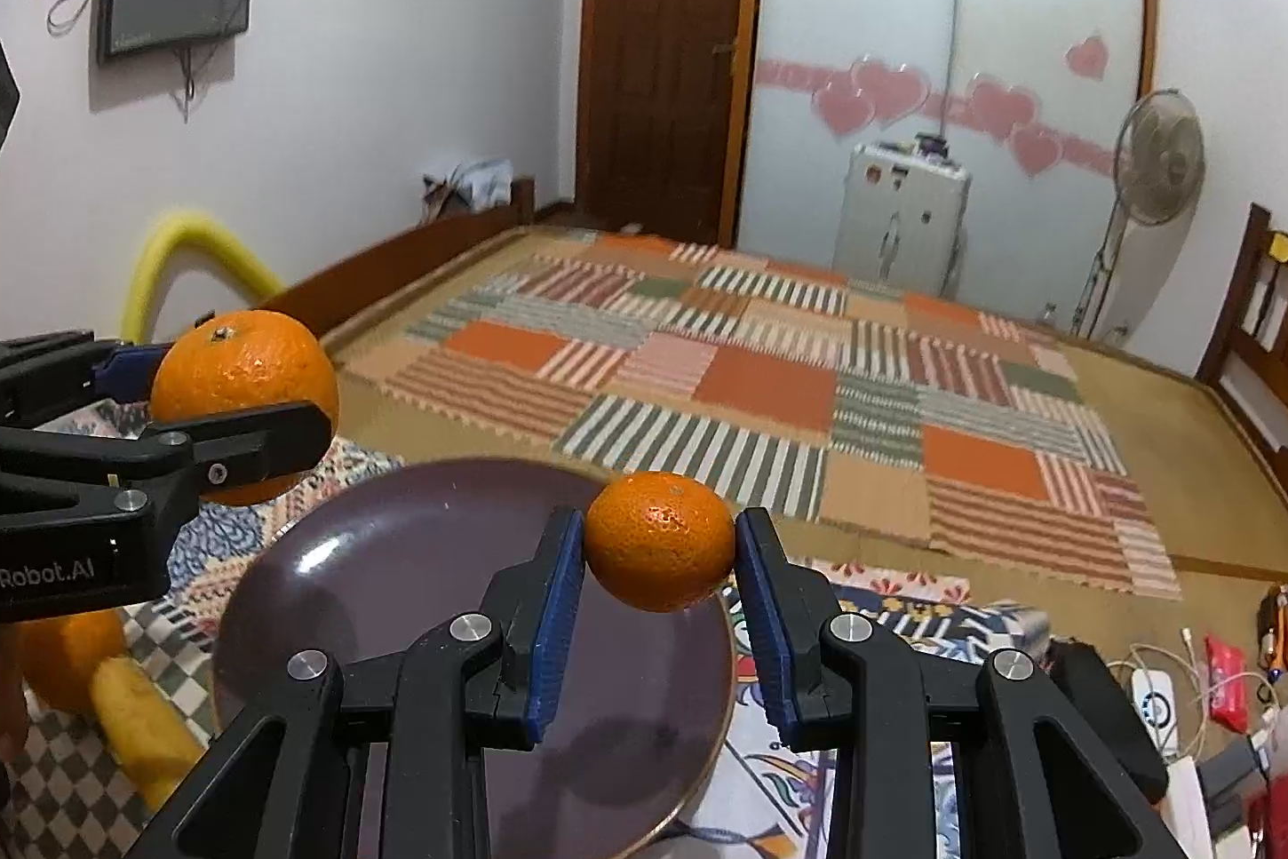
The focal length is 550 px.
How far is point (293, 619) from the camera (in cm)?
17.3
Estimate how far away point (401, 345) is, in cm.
78.8
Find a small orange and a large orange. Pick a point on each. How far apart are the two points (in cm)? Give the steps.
Small orange: at (662, 541), depth: about 10.8 cm
Large orange: at (244, 390), depth: about 11.5 cm
Difference across the image: about 11.3 cm
Depth difference = 11.5 - 10.8 = 0.7 cm
Total distance = sqrt(difference across the image^2 + depth difference^2) = sqrt(11.3^2 + 0.7^2) = 11.3 cm
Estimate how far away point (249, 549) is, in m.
0.215
